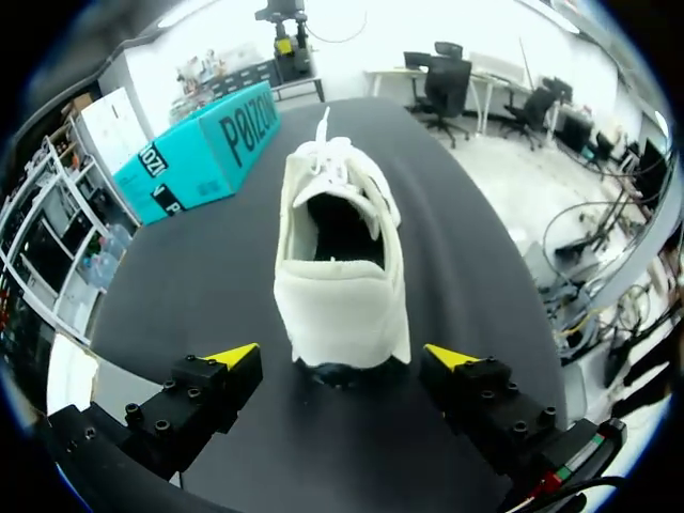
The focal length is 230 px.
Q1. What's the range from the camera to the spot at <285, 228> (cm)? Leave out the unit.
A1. 13.7

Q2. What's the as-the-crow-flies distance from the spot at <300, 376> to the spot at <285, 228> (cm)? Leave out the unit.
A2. 11.6

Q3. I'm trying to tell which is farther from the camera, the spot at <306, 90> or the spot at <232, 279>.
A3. spot at <306, 90>

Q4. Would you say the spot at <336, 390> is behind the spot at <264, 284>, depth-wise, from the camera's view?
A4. no

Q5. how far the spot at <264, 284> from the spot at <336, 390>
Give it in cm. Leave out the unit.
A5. 12.9

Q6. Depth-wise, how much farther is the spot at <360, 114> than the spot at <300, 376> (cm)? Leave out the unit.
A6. 36.3

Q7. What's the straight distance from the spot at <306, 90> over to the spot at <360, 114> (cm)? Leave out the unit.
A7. 256.9

